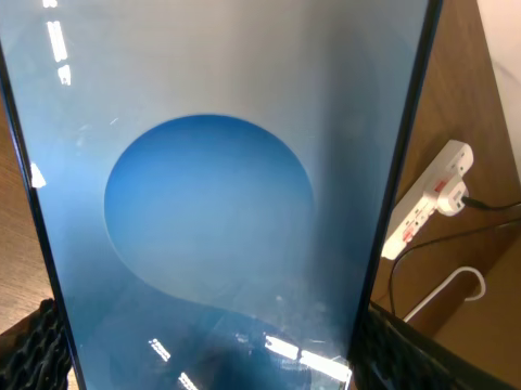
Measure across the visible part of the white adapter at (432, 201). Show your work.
Actual size ~ 21.1 cm
Edge pixels: (387, 257), (472, 153)
Size in the image = sqrt((472 - 387)**2 + (257 - 153)**2) = 134 px
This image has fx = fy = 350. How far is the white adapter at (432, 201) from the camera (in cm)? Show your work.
Depth = focal length * actual size / size in the image = 350 * 21.1 / 134 = 55.1 cm
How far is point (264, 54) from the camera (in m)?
0.070
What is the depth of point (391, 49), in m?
0.068
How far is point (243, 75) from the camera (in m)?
0.071
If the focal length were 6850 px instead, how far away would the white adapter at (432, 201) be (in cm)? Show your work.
Depth = focal length * actual size / size in the image = 6850 * 21.1 / 134 = 1078.6 cm
